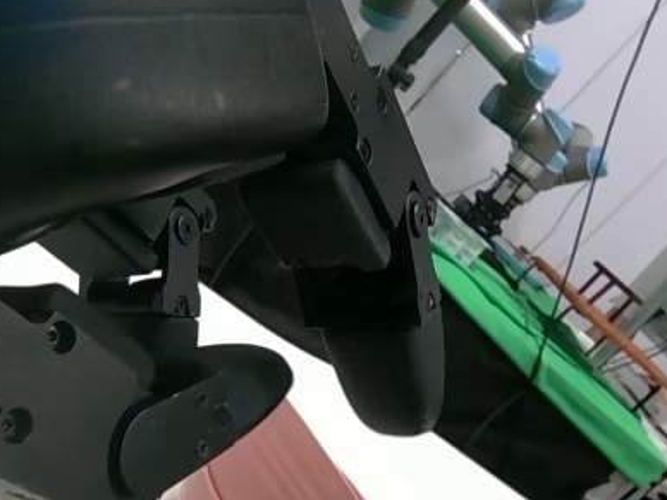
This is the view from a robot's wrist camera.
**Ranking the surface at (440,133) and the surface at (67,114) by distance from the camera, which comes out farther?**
The farther one is the surface at (440,133).

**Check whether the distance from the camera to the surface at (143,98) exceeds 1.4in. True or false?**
true

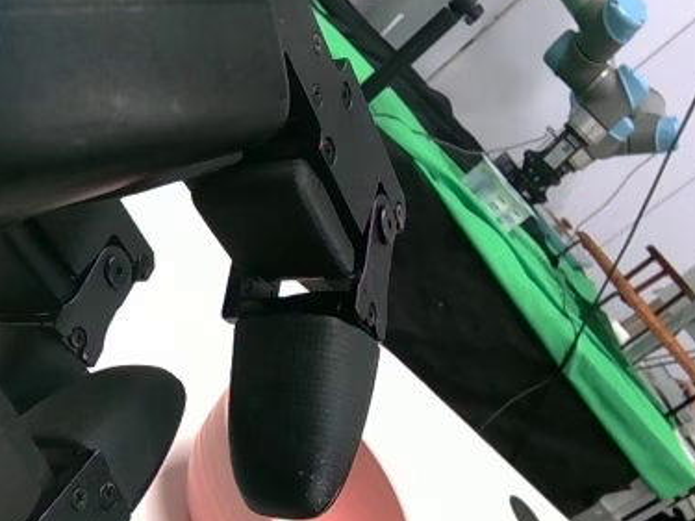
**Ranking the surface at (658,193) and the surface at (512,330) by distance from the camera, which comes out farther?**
The farther one is the surface at (658,193).

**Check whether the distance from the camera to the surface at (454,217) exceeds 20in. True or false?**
true

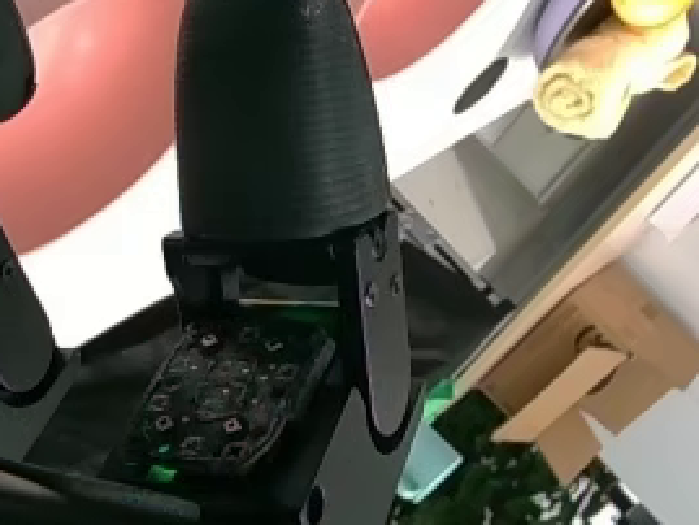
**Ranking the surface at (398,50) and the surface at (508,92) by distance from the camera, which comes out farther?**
The farther one is the surface at (508,92).

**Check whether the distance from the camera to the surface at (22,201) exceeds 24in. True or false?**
false

